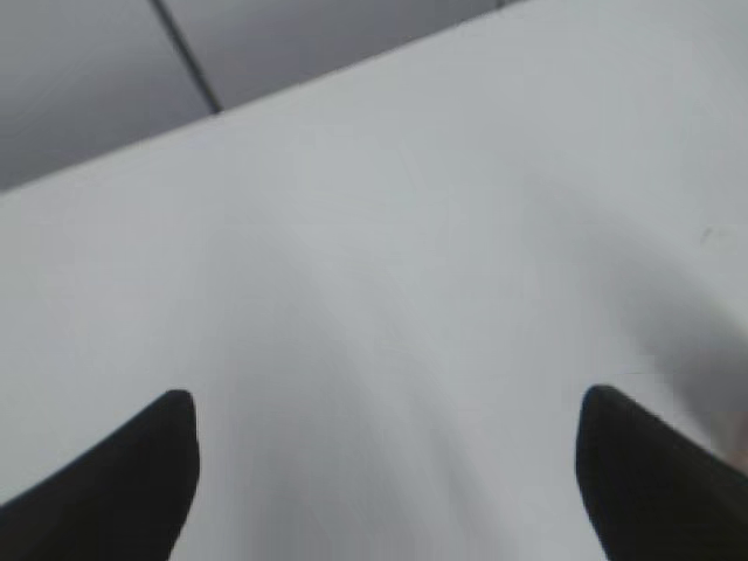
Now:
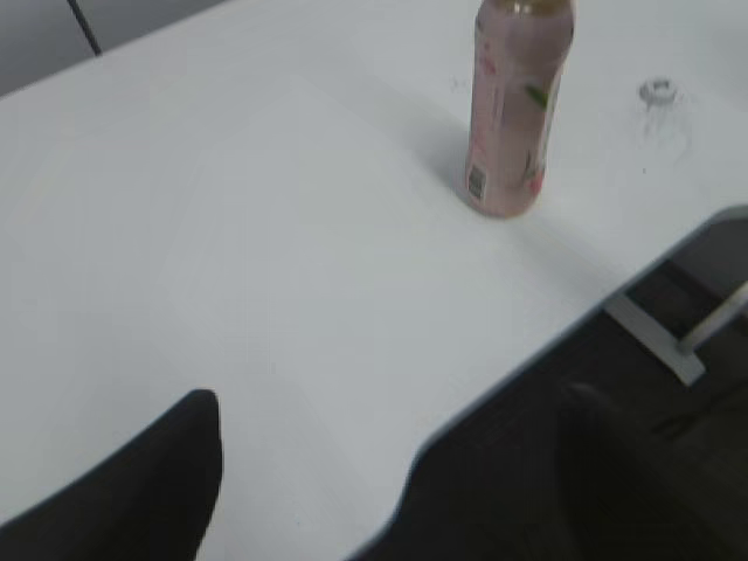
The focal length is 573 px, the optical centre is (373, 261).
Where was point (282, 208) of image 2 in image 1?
[413, 424]
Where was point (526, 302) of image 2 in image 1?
out of view
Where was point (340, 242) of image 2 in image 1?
[500, 516]
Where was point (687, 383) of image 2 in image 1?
out of view
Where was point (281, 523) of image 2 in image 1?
out of view
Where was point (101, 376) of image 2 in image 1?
out of view
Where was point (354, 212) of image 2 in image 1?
[526, 455]
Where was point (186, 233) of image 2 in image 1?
[271, 444]
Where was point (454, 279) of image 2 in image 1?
out of view
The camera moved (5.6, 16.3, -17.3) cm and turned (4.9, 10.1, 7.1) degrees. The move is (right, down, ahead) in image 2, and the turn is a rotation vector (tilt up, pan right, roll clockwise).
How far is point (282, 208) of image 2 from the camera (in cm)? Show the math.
Same point in image 1: (413, 424)
Lens distortion: small
Without the rotation = (413, 424) rotated by (-4.9, -10.1, -7.1) degrees = (335, 478)
Disparity in y = 478 - 208 = 270 px
Pixels from centre = 478 - 261 = 217 px
Depth = (focal length * move down - pixels from centre * move ahead) / disparity = (573 * 16.3 - 217 * (-17.3)) / 270 = (9339.9 - (-3754.1)) / 270 = 13094 / 270 = 48.5 cm
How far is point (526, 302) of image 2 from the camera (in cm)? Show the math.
Same point in image 1: out of view, so can't triangulate
Depth ~ 42.0 cm
